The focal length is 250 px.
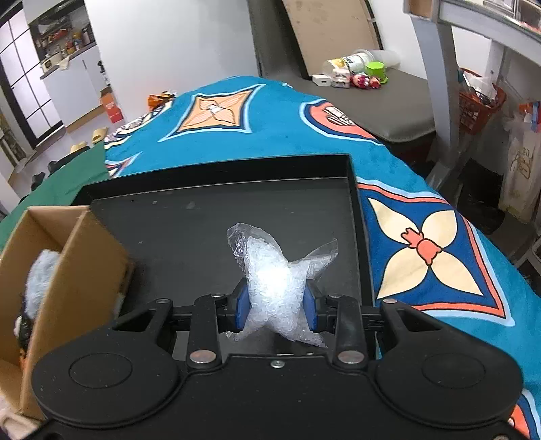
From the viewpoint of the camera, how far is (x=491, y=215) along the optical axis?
41.0cm

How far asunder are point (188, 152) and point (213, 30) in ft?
3.92

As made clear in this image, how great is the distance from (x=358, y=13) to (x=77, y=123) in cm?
246.5

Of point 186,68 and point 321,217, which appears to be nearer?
point 321,217

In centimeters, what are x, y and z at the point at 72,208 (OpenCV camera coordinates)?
(-17.8, -1.3, 16.4)

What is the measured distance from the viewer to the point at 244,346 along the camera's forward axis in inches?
6.14

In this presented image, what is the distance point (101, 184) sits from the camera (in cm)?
28.8

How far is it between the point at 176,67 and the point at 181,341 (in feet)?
4.66

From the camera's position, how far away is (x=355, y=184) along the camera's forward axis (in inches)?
8.59

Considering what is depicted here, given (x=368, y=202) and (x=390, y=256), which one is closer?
(x=390, y=256)

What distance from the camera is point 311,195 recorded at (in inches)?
9.92

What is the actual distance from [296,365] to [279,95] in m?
0.45

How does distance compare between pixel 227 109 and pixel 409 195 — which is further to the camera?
pixel 227 109

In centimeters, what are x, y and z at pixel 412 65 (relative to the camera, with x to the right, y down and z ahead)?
(39.5, -46.4, 55.9)

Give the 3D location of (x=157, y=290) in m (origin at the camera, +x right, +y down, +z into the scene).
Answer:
(-0.112, 0.062, 0.211)

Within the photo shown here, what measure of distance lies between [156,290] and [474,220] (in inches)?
23.28

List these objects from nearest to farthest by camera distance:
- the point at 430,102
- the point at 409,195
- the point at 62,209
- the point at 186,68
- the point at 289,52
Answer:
the point at 62,209 → the point at 409,195 → the point at 430,102 → the point at 289,52 → the point at 186,68

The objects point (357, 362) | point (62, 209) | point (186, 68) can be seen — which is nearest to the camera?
point (357, 362)

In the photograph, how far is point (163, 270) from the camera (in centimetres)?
22.3

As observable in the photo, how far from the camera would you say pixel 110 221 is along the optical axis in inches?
10.90

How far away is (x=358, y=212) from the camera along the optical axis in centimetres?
20.7

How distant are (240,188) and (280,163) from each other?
0.05 m

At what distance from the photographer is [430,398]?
0.04 meters
